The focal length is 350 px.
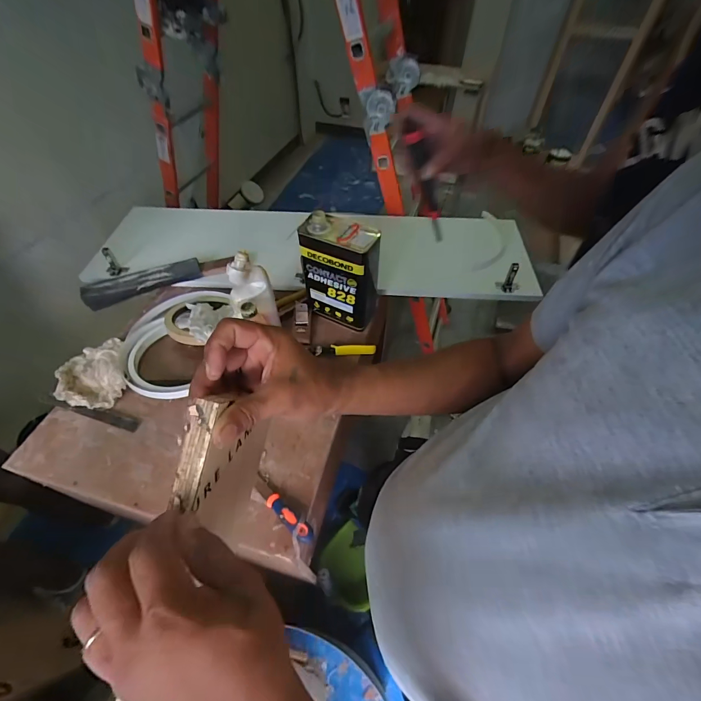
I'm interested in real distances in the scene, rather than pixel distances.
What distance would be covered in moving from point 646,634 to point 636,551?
3.3 centimetres

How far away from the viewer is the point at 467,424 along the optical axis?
34.0 cm

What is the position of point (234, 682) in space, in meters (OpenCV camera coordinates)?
(-0.061, 0.175, 0.186)

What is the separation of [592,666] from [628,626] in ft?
0.10

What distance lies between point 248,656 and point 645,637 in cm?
19.3

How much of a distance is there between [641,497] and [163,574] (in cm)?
25.0

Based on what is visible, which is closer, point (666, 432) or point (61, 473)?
point (666, 432)

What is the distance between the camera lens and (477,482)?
27.0cm

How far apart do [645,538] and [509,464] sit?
0.310ft

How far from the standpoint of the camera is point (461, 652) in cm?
24.3

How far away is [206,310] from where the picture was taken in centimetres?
84.9

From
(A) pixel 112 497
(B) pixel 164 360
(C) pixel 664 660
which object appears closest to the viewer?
(C) pixel 664 660

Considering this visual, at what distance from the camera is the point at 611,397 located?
0.20 m

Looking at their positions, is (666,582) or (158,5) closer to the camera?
(666,582)

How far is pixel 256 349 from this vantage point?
295mm

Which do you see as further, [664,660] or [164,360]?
[164,360]

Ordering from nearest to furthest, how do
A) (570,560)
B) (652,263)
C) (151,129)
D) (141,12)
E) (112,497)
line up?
(570,560), (652,263), (112,497), (141,12), (151,129)

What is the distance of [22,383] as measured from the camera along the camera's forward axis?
5.547 feet

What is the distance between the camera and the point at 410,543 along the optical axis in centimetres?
29.1

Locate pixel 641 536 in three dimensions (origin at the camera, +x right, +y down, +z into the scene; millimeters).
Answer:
(134, 86, 162)

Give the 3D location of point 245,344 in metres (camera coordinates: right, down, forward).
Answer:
(-0.086, -0.005, 0.289)

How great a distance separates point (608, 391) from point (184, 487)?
284mm

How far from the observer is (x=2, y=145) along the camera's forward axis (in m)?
1.18
